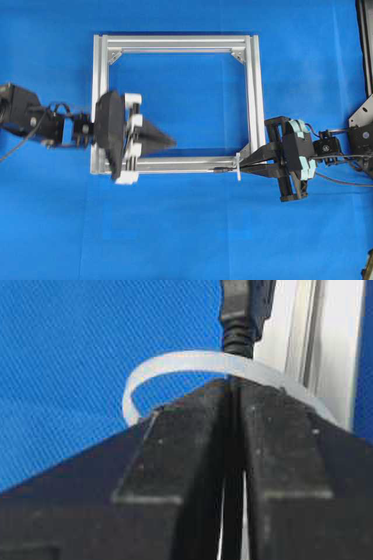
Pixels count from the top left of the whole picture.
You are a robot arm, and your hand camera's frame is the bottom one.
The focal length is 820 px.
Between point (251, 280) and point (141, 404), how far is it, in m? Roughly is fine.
0.09 metres

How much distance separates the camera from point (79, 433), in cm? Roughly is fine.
25 centimetres

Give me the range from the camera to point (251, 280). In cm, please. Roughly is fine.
17 centimetres

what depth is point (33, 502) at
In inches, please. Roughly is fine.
3 inches

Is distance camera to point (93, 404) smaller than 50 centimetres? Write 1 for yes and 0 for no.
1

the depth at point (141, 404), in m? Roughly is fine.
0.25 metres

